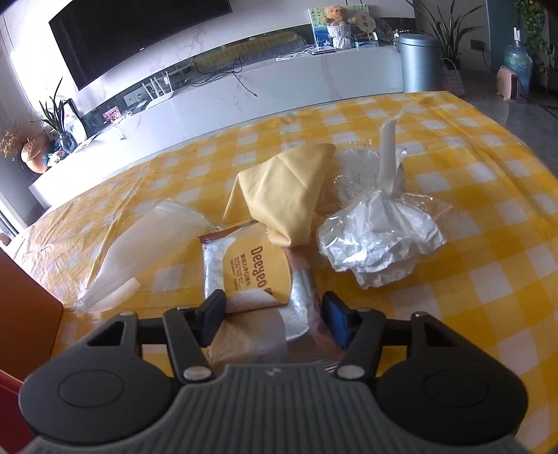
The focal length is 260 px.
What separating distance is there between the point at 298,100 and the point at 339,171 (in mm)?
1421

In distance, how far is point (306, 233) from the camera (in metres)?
0.149

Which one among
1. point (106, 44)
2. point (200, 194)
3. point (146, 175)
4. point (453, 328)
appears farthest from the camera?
point (106, 44)

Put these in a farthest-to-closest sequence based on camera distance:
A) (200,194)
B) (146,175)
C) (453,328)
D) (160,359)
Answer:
1. (146,175)
2. (200,194)
3. (160,359)
4. (453,328)

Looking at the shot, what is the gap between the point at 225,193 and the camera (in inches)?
10.45

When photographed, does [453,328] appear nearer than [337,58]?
Yes

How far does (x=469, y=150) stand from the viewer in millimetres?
217

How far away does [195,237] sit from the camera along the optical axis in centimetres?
21.8

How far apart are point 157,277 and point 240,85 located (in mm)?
1391

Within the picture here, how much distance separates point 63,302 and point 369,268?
320 mm

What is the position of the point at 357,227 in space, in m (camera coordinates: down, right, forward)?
(-0.005, 0.043, 0.133)

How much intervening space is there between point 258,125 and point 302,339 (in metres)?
0.328

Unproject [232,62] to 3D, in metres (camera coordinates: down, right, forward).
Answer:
(-1.124, -0.277, 1.413)

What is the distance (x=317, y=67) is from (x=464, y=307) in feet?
4.848

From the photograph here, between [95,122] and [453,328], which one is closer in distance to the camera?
[453,328]

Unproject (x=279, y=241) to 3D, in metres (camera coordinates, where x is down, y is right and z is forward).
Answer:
(0.003, 0.003, 0.153)

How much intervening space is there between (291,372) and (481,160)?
0.923 ft

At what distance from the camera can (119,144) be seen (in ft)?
4.800

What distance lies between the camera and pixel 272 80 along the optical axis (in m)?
1.276

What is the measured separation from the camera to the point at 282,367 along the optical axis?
57 millimetres

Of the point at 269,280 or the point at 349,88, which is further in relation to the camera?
the point at 349,88

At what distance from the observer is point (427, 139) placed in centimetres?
24.7

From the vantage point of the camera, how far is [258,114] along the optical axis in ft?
4.658
